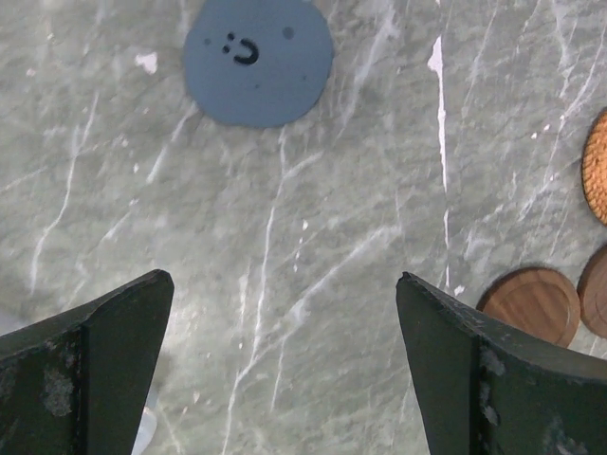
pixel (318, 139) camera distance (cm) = 26
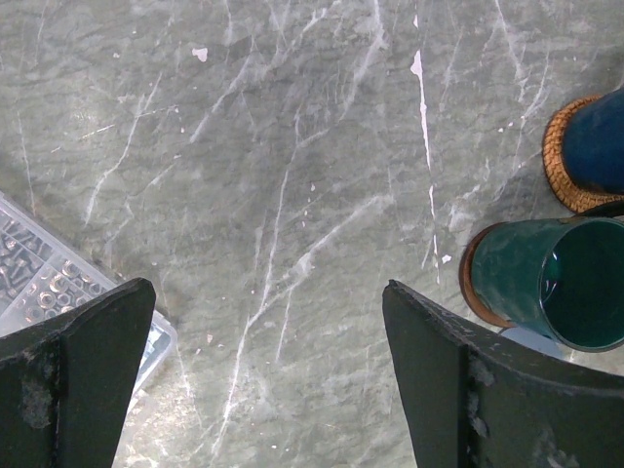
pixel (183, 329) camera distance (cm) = 32
